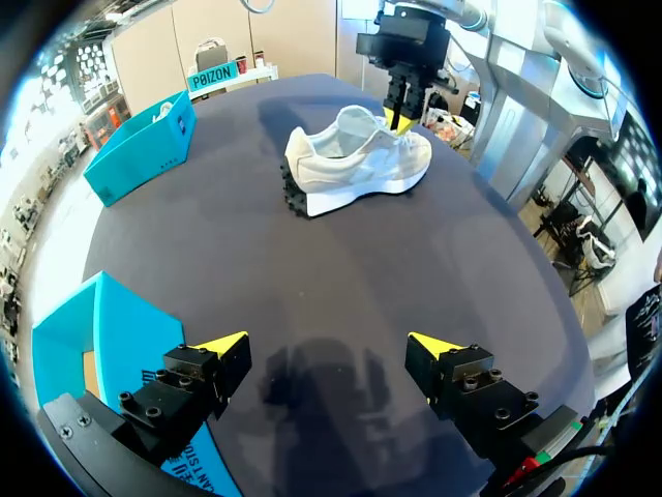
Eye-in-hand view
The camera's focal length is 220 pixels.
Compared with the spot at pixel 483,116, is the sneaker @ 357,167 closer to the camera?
Yes.
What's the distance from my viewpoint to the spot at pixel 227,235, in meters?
0.305
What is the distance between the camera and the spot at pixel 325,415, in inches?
7.2
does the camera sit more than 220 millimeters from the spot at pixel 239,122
Yes.
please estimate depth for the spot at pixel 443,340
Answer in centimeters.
22.5
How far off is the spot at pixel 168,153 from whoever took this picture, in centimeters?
38.4
